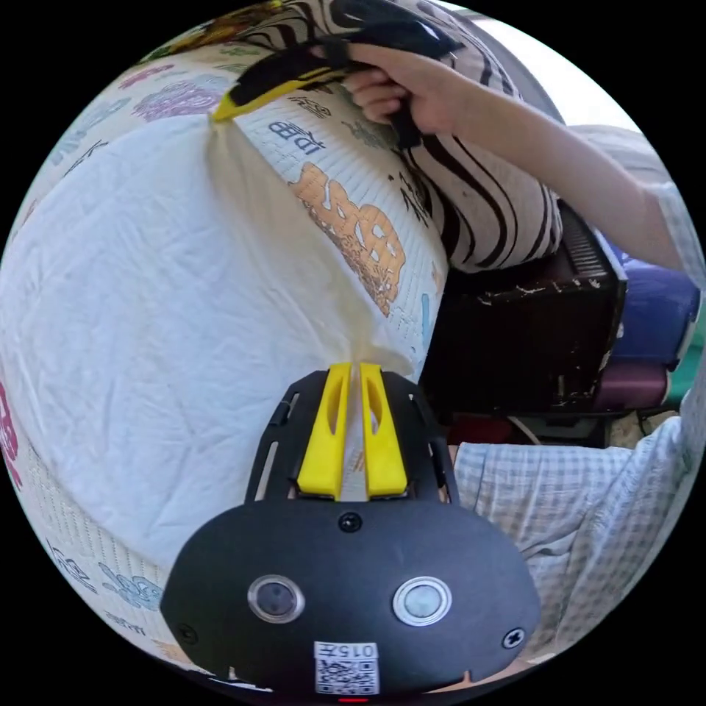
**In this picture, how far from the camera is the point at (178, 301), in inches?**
2.6 inches

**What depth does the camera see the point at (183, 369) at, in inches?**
2.8 inches

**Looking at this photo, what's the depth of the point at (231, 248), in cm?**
8.2 centimeters

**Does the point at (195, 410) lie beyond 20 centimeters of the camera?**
no

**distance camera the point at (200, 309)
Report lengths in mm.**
76 millimeters

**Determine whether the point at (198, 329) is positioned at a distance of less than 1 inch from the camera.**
no

